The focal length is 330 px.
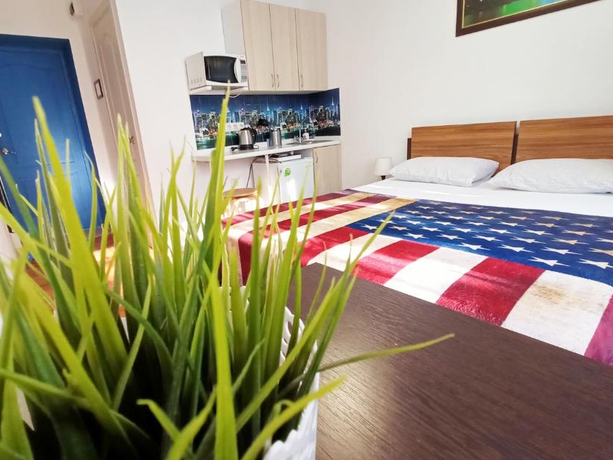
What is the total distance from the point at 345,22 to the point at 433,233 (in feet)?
10.5

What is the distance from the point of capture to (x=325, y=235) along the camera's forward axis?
1.57 meters

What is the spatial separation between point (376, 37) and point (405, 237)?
113 inches

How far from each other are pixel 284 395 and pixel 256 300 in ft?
0.26

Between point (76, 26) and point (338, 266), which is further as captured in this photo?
point (76, 26)

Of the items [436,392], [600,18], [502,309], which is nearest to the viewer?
[436,392]

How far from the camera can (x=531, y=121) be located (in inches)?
107

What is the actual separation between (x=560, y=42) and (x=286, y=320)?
322 cm

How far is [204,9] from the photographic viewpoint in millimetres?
3244

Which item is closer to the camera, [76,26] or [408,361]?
[408,361]

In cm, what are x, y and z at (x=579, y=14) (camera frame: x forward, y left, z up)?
(245, -190, 151)

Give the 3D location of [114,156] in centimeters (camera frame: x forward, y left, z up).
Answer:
(388, 239, 91)

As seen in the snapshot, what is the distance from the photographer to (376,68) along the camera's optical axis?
3.61m

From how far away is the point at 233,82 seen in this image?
3.19 metres

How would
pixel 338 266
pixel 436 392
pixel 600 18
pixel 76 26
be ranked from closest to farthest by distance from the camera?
1. pixel 436 392
2. pixel 338 266
3. pixel 600 18
4. pixel 76 26

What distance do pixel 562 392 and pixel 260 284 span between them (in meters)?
0.49

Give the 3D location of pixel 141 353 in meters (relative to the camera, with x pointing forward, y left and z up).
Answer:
(0.28, 0.14, -0.11)

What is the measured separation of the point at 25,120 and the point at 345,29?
12.2ft

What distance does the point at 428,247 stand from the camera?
4.58ft

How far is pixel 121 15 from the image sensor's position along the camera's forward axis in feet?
8.87

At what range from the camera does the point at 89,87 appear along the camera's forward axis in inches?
148

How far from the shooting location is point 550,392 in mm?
493

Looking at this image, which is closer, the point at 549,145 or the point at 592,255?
the point at 592,255
